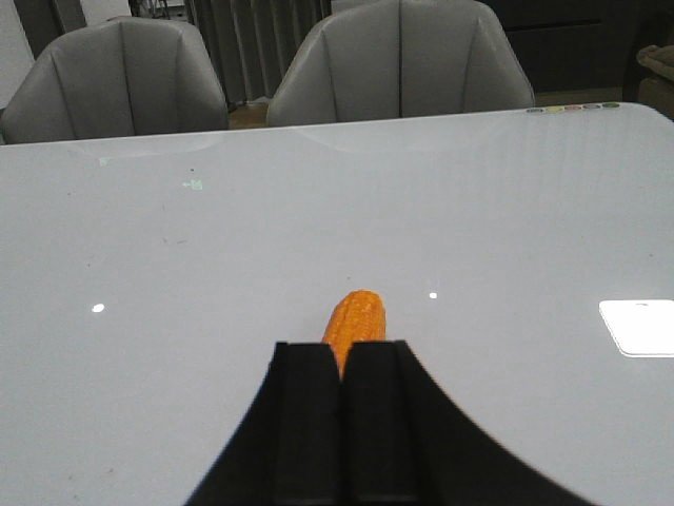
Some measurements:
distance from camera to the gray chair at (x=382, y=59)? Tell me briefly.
Maybe 99.0 cm.
